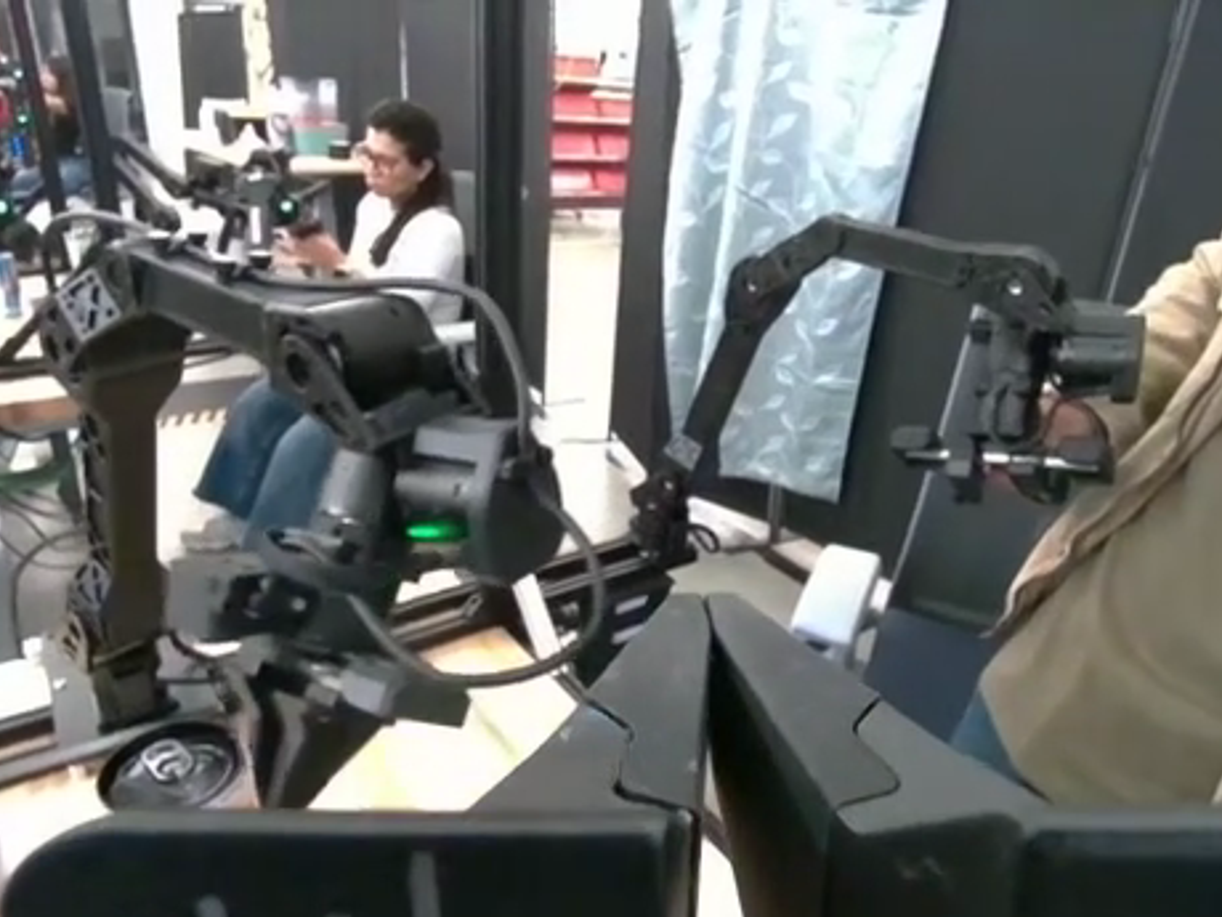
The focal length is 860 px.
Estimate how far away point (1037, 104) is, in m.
1.873
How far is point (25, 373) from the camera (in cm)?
157.9
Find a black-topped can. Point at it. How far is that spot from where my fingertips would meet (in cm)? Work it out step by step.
Where the fingertips would meet: at (709, 636), depth: about 11.0 cm
Black-topped can: at (179, 769), depth: about 34.0 cm
Ahead = object depth - fingertip depth = 34.0 - 11.0 = 23.0 cm
Right of the fingertips: about -18.9 cm
Down from the fingertips: about 9.4 cm
Straight-line distance = sqrt(ahead^2 + right^2 + down^2) = sqrt(23.0^2 + (-18.9)^2 + 9.4^2) = 31.2 cm
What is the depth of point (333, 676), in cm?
40.0
